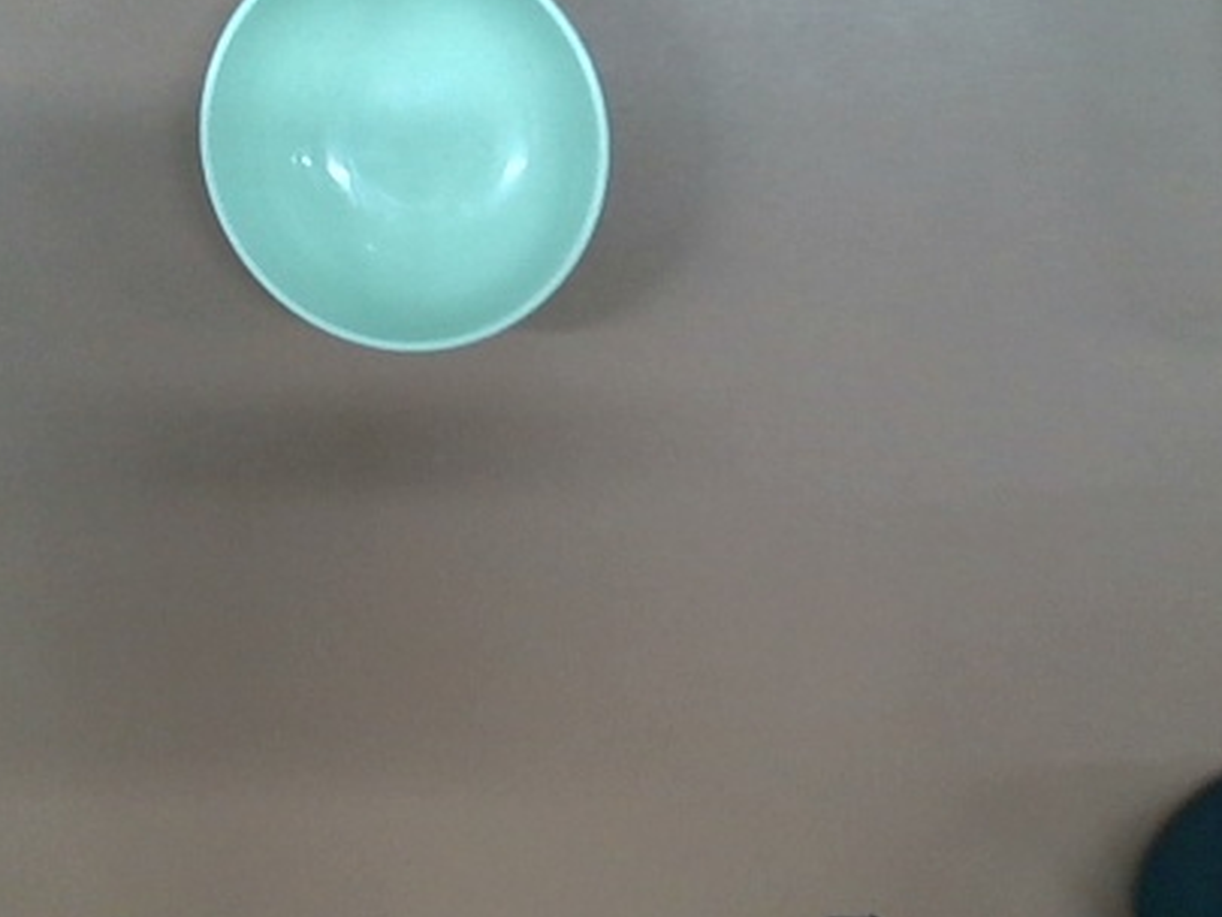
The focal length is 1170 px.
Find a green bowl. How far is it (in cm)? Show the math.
Position in the image: (405, 122)
Edge pixels: (203, 138), (607, 138)
Size in pixels = 607 − 203 = 404 px
Physical size ≈ 13.7 cm
Distance = focal length × physical size / size in pixels = 1170 × 13.7 / 404 = 39.7 cm
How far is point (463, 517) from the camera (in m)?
0.494
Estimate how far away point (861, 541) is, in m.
0.489
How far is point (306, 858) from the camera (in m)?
0.569
